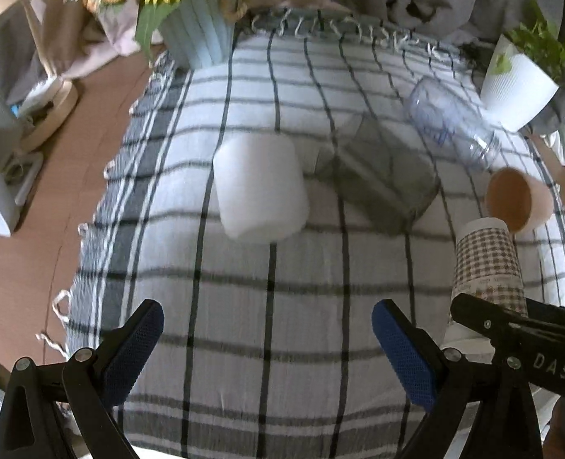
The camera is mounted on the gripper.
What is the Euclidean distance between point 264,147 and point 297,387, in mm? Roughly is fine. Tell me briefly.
Close to 173 millimeters.
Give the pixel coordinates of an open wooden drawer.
I can't find the open wooden drawer in this picture.
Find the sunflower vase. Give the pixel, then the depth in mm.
198,37, 259 millimeters
